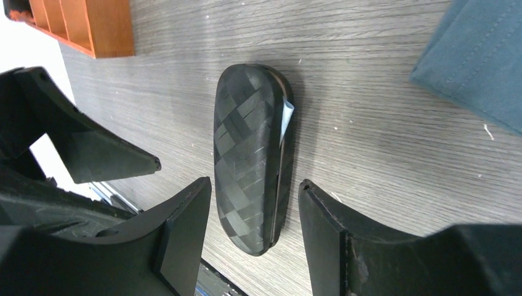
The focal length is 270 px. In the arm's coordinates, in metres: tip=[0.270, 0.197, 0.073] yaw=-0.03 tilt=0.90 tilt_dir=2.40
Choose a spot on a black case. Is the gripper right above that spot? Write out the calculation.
Black case: pixel (252, 161)
Going straight down, the gripper lands at: (314, 154)
Gap right in the picture ≈ -0.026 m
Gap up in the picture ≈ -0.002 m
Picture right, in the arm's axes = (cos(yaw), sin(yaw)) = (cos(-0.03), sin(-0.03)) = (1.000, -0.030)
Picture up, in the arm's axes = (-sin(yaw), cos(yaw)) = (0.030, 1.000)
Move = gap right × picture right + gap up × picture up = -0.026 × (1.000, -0.030) + (-0.002) × (0.030, 1.000) = (-0.026, -0.001) m
New position = tip + move = (0.270, 0.197) + (-0.026, -0.001) = (0.244, 0.196) m
Length of the move = √((-0.026)² + (-0.001)²) = 0.026 m
Lined up (within 0.02 m)? 0.026 ≥ 0.02, so no
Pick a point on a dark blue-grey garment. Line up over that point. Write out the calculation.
Dark blue-grey garment: pixel (468, 68)
Going straight down, the gripper lands at: (314, 154)
Gap right in the picture ≈ 0.079 m
Gap up in the picture ≈ 0.063 m
Picture right, in the arm's axes = (cos(yaw), sin(yaw)) = (cos(-0.03), sin(-0.03)) = (1.000, -0.030)
Picture up, in the arm's axes = (-sin(yaw), cos(yaw)) = (0.030, 1.000)
Move = gap right × picture right + gap up × picture up = 0.079 × (1.000, -0.030) + 0.063 × (0.030, 1.000) = (0.081, 0.061) m
New position = tip + move = (0.270, 0.197) + (0.081, 0.061) = (0.351, 0.258) m
Length of the move = √(0.081² + 0.061²) = 0.101 m
Already lined up (within 0.02 m)? 0.101 ≥ 0.02, so no
